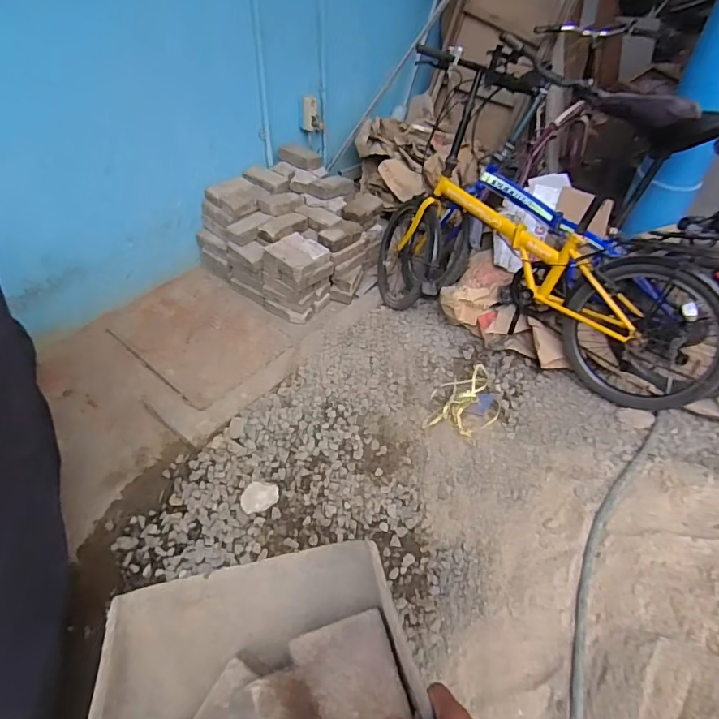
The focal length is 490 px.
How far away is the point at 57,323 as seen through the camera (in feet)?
6.53

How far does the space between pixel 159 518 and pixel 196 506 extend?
117 mm

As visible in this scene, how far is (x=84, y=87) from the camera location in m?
1.78

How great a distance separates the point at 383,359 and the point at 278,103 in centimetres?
141.8

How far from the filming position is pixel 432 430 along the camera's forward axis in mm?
1717

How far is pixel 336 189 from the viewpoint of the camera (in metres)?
2.35

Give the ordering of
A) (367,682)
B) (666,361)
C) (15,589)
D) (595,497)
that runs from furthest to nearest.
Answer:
(666,361) > (595,497) > (15,589) > (367,682)

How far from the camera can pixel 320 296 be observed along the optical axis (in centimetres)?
227.0

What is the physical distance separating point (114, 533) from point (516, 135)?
200.5 centimetres

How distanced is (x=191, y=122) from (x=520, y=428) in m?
1.88

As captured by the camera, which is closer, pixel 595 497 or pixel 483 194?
pixel 595 497

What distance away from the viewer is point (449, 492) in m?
1.55

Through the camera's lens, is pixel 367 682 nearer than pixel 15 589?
Yes

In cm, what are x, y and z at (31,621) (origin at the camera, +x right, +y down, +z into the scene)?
(-74.1, 58.8, 113.3)

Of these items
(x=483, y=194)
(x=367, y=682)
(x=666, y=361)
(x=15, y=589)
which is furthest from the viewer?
(x=483, y=194)

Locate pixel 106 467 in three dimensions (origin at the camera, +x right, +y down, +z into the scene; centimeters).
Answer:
(-89.0, 37.5, 174.2)

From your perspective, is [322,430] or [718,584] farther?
[322,430]

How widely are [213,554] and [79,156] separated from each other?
61.96 inches

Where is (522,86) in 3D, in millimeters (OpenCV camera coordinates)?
(630, -1059, 1855)

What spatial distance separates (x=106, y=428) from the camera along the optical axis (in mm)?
1828

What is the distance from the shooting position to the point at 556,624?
1230 millimetres

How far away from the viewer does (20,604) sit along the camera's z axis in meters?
1.10

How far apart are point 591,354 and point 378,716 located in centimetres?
156.9
